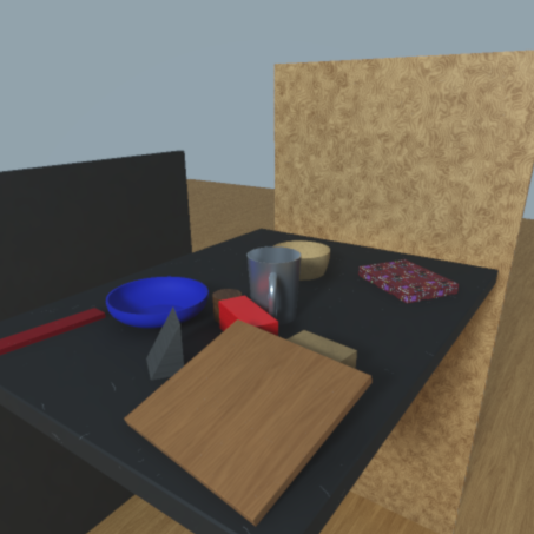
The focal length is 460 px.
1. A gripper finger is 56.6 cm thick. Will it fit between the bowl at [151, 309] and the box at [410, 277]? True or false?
False
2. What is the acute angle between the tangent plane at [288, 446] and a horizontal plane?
Approx. 19°
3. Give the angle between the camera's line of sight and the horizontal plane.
Approx. 19°
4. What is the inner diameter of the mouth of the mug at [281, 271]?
Approx. 7.1 cm
